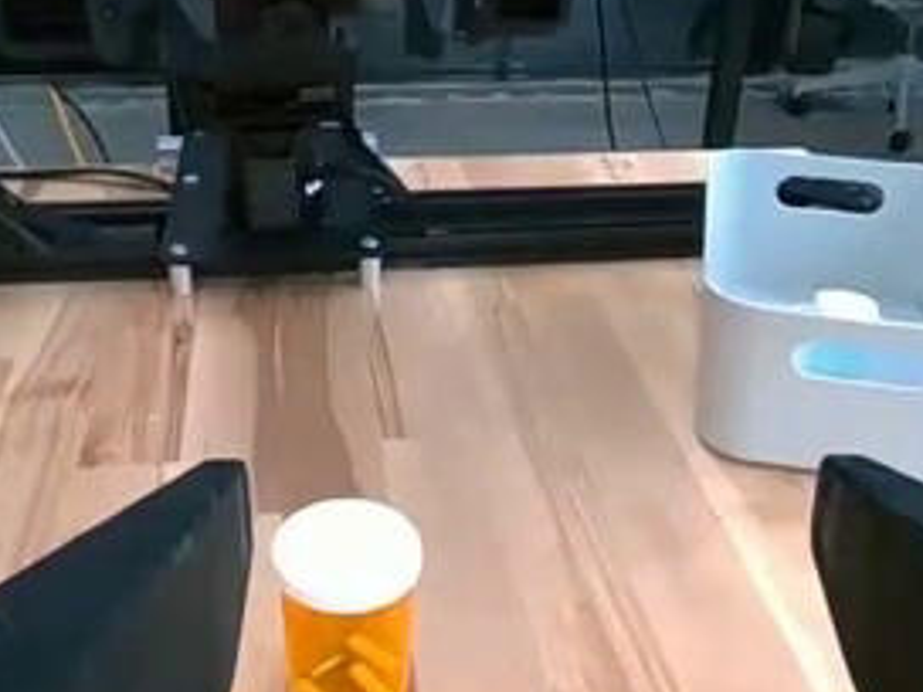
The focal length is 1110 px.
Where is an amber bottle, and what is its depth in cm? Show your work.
Position in the image: (347, 619)
Opposite edges: (286, 622), (412, 622)
Apparent size = 412 - 286 = 126 px
True size ≈ 3.8 cm
Depth = focal length × true size / apparent size = 1110 × 3.8 / 126 = 33.5 cm
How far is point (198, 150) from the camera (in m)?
0.72
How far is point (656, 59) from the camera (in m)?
3.49
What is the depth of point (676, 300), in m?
0.63
